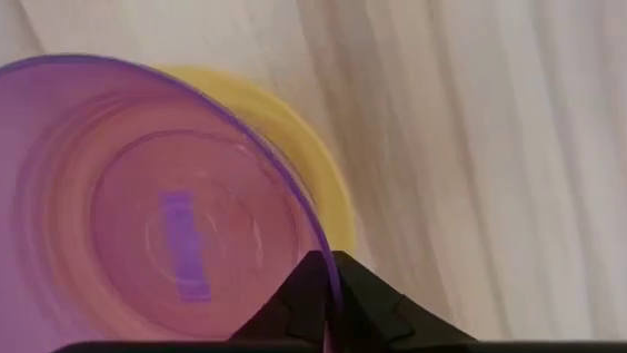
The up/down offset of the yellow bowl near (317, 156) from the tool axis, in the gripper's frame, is 2 cm up.
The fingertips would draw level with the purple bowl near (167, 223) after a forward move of 3 cm.
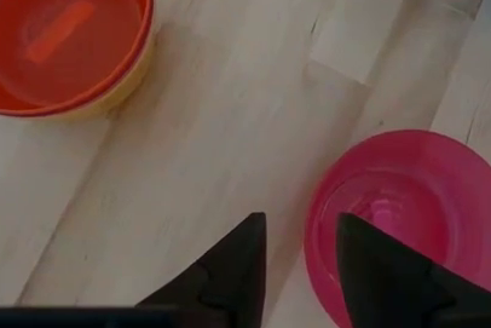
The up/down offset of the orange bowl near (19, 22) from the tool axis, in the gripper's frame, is 6 cm up.
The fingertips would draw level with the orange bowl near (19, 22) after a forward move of 14 cm.
